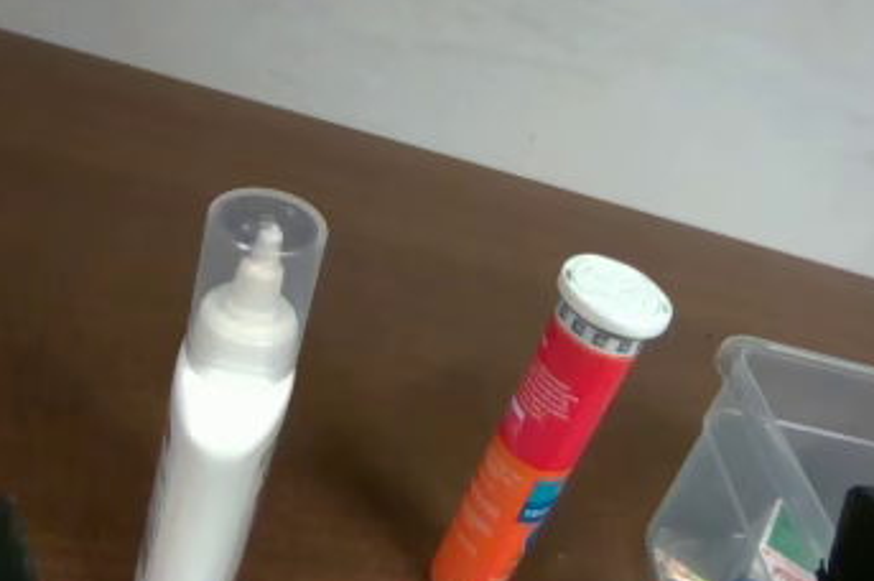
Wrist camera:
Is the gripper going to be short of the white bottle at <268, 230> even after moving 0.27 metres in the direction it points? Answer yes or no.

No.

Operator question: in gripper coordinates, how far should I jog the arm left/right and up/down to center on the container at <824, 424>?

Right 0.154 metres; down 0.136 metres.

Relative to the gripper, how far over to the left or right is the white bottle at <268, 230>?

Left 0.040 metres.

